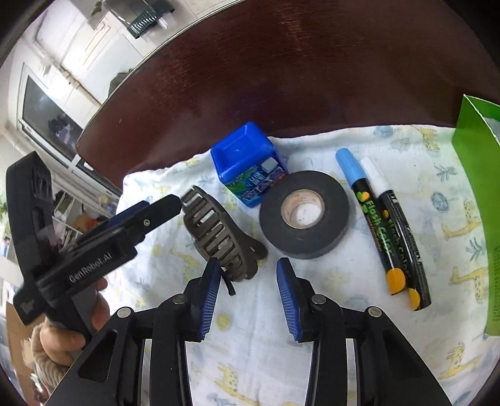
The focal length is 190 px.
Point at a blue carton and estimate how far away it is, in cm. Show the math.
Location: (249, 164)
Opposite edges: (224, 185), (272, 143)
Size in the image = sqrt((272 - 224)^2 + (185 - 143)^2) = 64 px
Actual size: about 5.1 cm
Distance = focal length * actual size / size in the image = 190 * 5.1 / 64 = 15.1 cm
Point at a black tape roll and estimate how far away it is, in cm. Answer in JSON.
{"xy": [313, 241], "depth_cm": 13.3}
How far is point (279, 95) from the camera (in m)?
0.150
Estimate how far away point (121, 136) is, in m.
0.226
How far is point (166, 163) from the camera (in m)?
0.271
